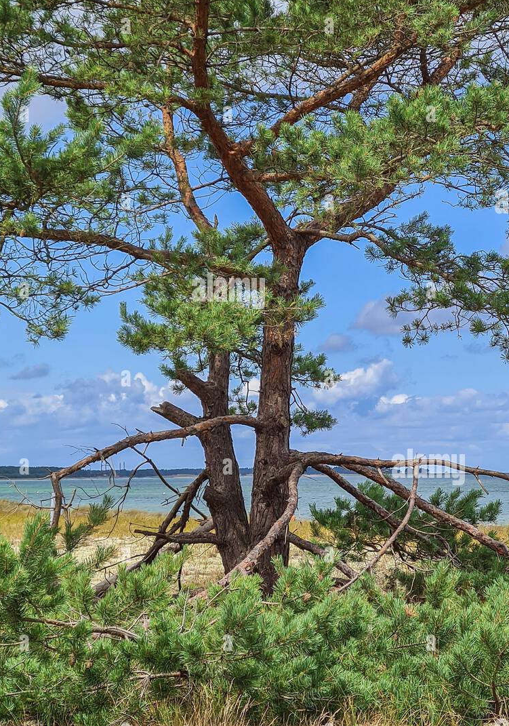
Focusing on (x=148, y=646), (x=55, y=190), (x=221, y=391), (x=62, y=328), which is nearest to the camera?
(x=148, y=646)

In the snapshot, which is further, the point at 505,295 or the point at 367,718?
the point at 505,295

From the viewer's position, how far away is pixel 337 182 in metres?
5.09

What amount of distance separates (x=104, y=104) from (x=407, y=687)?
5.48 metres

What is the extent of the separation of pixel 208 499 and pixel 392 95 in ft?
12.6

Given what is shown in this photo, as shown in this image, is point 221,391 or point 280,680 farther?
point 221,391

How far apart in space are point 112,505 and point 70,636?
3.60 feet

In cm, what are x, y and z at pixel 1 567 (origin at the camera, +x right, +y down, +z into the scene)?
(-100, 80, 289)

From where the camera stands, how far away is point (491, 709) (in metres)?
3.72

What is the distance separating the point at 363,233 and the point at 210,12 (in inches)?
95.2

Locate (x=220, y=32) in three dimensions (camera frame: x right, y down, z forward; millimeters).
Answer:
(-260, -2554, 5513)

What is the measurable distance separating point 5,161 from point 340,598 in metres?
3.15

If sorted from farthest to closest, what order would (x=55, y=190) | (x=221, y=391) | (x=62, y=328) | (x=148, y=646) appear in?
(x=221, y=391)
(x=62, y=328)
(x=55, y=190)
(x=148, y=646)

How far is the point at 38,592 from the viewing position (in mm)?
3009

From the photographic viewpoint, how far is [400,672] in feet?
12.9

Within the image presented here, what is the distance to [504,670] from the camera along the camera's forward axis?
11.6 ft

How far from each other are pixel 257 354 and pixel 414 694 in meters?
4.70

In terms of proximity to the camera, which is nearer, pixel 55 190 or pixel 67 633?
pixel 67 633

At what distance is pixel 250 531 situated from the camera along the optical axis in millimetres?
6509

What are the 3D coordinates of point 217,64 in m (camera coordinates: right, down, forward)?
(-0.34, -2.73, 6.55)

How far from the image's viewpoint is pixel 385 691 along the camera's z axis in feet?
12.3

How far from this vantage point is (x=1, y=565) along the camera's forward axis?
2890 millimetres

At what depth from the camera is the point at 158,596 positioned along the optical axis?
337 cm
